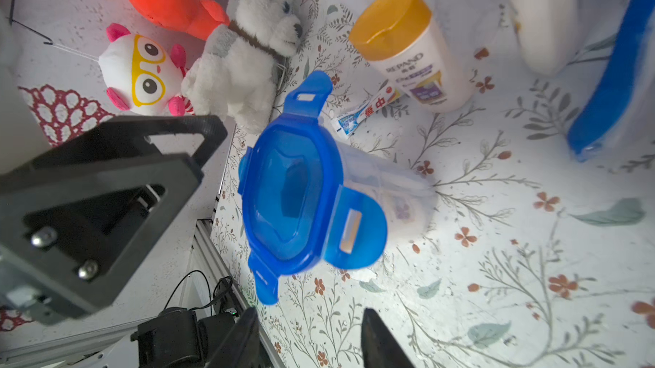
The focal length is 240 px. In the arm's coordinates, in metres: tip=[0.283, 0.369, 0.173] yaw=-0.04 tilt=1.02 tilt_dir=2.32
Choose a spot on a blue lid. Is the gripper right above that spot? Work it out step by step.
Blue lid: pixel (289, 169)
Spot straight below the gripper: (458, 278)
Offset right in the image ≈ -0.031 m
Offset up in the image ≈ 0.066 m
Image right, in the arm's axes = (cos(yaw), sin(yaw)) = (cos(-0.04), sin(-0.04)) = (0.999, -0.040)
Image up, in the arm's axes = (-sin(yaw), cos(yaw)) = (0.040, 0.999)
Move = offset right × image right + offset up × image up = -0.031 × (0.999, -0.040) + 0.066 × (0.040, 0.999) = (-0.028, 0.067) m
New position = tip + move = (0.283, 0.369) + (-0.028, 0.067) = (0.255, 0.436) m
Distance to move = √((-0.028)² + 0.067²) = 0.073 m
Lined up (within 0.02 m)? 0.073 ≥ 0.02, so no
